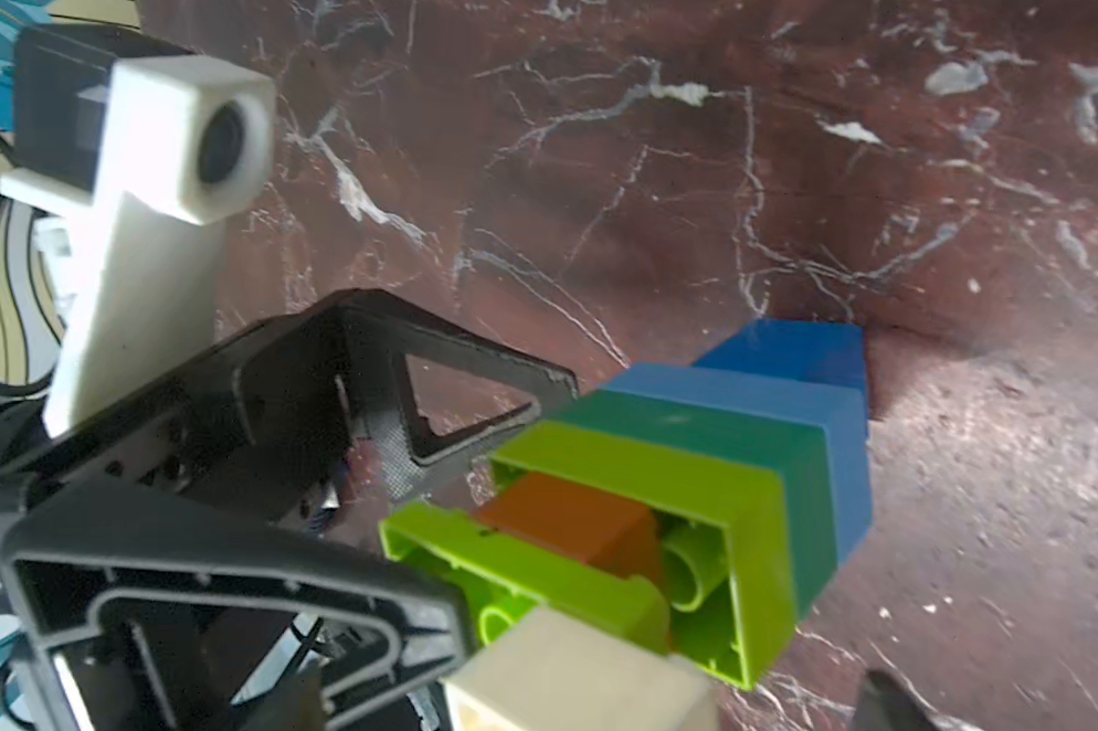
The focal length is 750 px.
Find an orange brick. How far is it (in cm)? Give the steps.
Position in the image: (581, 523)
Edges: (497, 495), (659, 549)
Size in the image = √((659 − 497)² + (549 − 495)²) = 171 px
Actual size ≈ 3.3 cm
Distance = focal length × actual size / size in the image = 750 × 3.3 / 171 = 14.5 cm
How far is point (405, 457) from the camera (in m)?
0.24
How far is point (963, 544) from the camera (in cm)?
20.6
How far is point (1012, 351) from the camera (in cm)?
18.4
